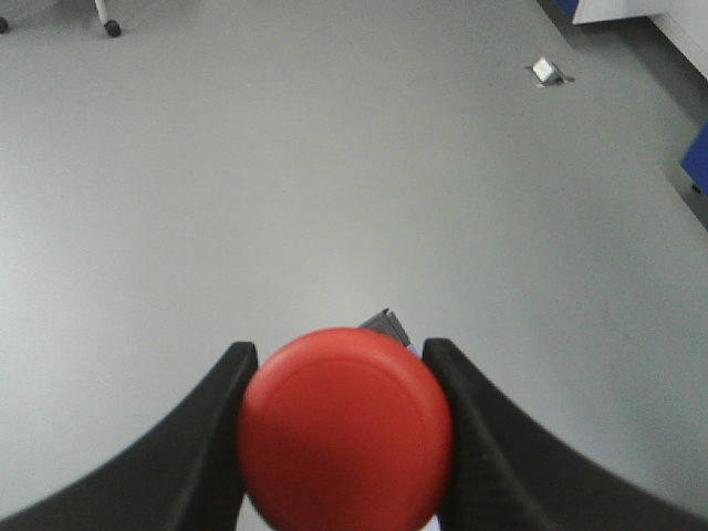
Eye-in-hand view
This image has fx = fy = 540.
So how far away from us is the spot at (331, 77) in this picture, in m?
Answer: I'd estimate 1.727 m.
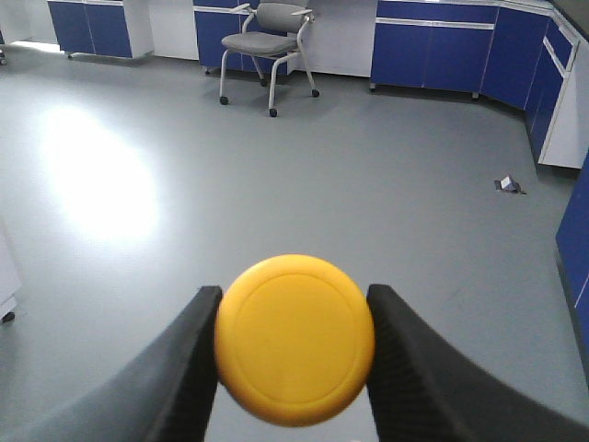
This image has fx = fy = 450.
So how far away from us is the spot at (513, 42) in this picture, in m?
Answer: I'd estimate 2.918 m.
